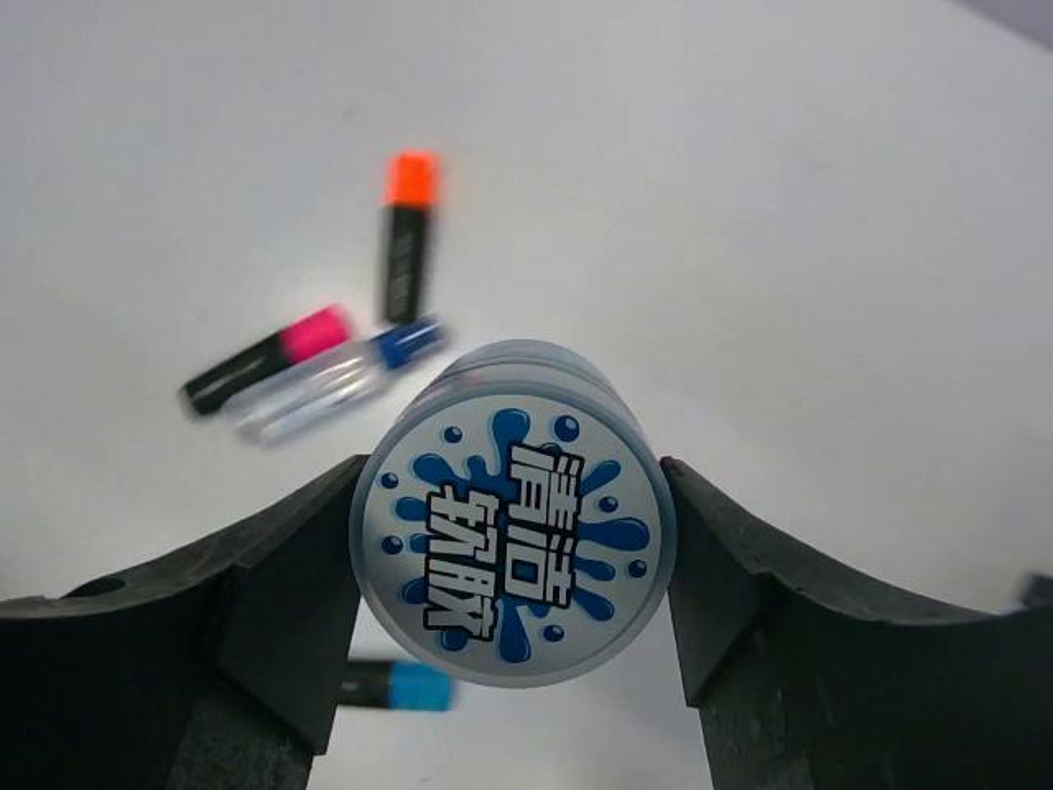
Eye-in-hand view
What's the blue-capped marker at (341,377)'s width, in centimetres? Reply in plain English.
The span of the blue-capped marker at (341,377) from edge to edge is 3.5 centimeters.
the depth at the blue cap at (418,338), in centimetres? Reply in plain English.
The depth at the blue cap at (418,338) is 37.7 centimeters.
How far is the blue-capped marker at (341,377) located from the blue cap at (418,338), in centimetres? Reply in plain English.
Between the blue-capped marker at (341,377) and the blue cap at (418,338), the distance is 5.7 centimeters.
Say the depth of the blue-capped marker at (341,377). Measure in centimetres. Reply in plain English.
The camera sees the blue-capped marker at (341,377) at a depth of 39.3 centimeters.
